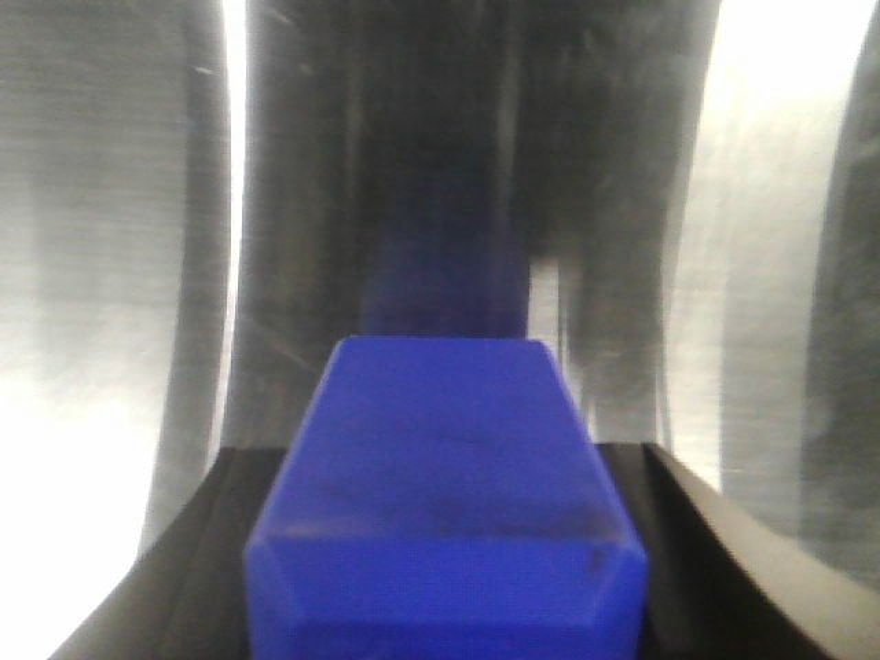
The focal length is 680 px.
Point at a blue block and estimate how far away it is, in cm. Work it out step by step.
Location: (444, 519)
Opposite edges: (268, 498), (619, 498)
Apparent size = 619 - 268 = 351 px
Actual size ≈ 3.6 cm
Distance = focal length * actual size / apparent size = 680 * 3.6 / 351 = 7.0 cm
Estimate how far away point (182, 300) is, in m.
0.165
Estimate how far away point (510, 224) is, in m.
0.160
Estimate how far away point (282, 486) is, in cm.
7.4
